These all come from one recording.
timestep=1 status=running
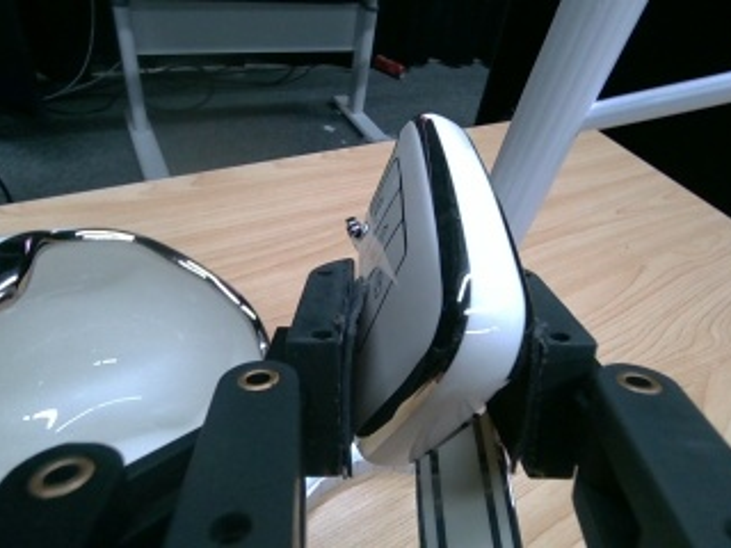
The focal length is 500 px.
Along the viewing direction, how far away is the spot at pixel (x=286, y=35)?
1.514 metres.

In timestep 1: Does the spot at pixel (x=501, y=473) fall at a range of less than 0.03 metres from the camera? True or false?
False.

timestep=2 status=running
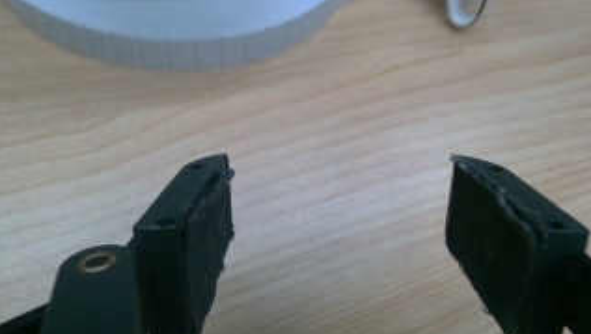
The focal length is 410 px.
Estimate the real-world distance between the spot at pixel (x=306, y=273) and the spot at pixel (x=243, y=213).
0.028 metres.

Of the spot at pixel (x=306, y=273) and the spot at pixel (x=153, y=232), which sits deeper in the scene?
The spot at pixel (x=306, y=273).

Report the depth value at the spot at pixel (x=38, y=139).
0.139 metres.

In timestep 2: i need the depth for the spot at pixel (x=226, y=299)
0.120 metres.

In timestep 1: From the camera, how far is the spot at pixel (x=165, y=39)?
1.379 metres.

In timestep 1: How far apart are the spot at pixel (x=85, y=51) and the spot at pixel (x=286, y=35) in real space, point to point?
0.692 metres.

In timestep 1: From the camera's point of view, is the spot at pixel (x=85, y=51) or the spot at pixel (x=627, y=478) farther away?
The spot at pixel (x=85, y=51).

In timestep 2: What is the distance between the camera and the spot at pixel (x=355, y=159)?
0.152 metres.

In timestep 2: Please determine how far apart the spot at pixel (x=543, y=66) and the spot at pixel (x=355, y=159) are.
0.119 metres.

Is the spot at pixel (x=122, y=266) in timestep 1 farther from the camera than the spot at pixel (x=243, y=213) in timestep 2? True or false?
True.

